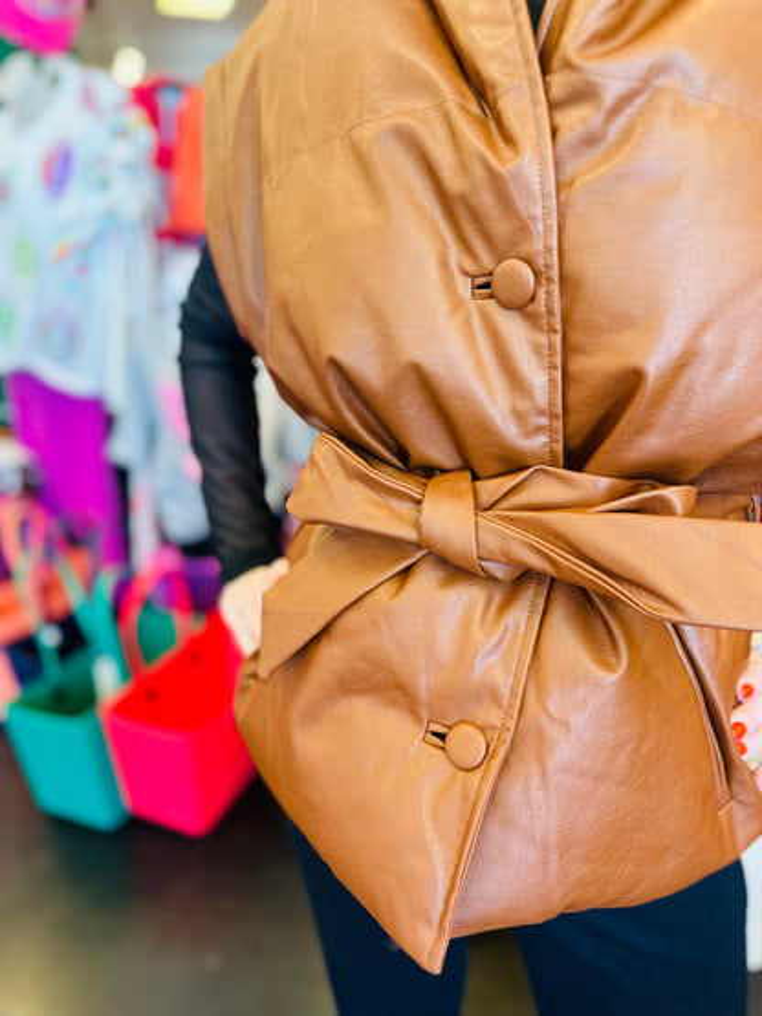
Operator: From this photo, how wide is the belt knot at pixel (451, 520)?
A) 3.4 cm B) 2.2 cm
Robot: A) 3.4 cm
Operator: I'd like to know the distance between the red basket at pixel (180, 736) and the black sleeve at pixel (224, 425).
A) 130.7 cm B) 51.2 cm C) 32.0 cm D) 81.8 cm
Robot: B) 51.2 cm
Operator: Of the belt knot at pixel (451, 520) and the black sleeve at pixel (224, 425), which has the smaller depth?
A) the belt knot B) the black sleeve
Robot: A) the belt knot
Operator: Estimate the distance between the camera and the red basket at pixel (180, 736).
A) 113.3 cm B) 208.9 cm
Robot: A) 113.3 cm
